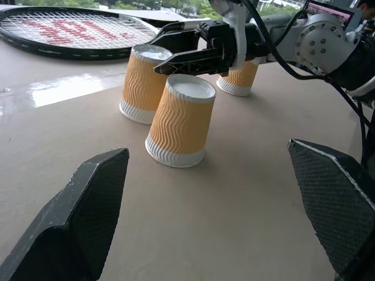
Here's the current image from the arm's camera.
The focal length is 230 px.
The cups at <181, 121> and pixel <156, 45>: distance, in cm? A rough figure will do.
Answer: 15 centimeters.
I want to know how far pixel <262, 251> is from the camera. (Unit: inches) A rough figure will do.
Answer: 8 inches.
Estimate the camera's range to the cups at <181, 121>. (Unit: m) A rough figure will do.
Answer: 0.23 meters.
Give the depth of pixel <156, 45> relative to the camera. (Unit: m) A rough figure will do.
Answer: 0.32 meters.
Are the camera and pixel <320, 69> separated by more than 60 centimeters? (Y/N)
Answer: N.
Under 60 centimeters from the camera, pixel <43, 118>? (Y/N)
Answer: Y.
